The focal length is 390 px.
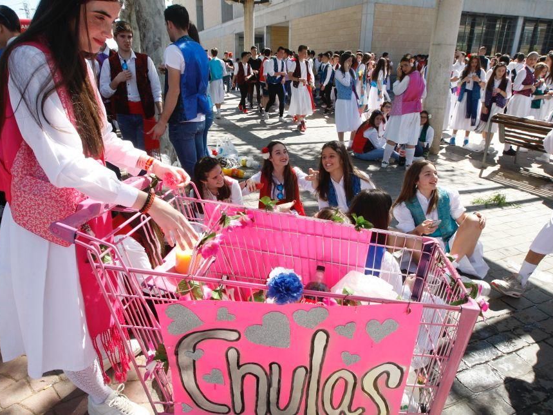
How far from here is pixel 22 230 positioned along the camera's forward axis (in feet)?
5.38

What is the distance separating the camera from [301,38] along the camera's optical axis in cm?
2501

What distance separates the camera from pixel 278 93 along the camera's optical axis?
1236cm

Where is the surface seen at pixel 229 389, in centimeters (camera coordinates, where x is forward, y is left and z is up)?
(170, 21, -80)

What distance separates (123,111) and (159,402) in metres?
4.07

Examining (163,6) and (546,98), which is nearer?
(163,6)

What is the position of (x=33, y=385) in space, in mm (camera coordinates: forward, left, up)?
(2408, 1529, -1115)

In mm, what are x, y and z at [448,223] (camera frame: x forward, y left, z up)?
(3601, -1590, -146)

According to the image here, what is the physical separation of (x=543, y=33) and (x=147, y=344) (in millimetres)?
31621

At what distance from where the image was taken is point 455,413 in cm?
226

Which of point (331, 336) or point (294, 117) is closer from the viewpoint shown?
point (331, 336)

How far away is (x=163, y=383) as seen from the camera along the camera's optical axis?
1941 mm

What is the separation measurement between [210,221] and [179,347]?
72cm

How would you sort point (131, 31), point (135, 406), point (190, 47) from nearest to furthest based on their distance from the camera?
point (135, 406)
point (190, 47)
point (131, 31)

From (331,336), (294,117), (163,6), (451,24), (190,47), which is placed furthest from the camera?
(294,117)

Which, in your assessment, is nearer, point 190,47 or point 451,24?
point 190,47

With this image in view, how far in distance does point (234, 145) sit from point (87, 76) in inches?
274

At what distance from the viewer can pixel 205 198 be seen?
375cm

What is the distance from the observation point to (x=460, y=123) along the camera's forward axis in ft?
29.4

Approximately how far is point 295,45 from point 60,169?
2692cm

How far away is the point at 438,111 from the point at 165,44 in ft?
17.9

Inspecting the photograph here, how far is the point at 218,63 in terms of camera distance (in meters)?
11.3

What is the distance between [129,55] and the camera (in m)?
4.92
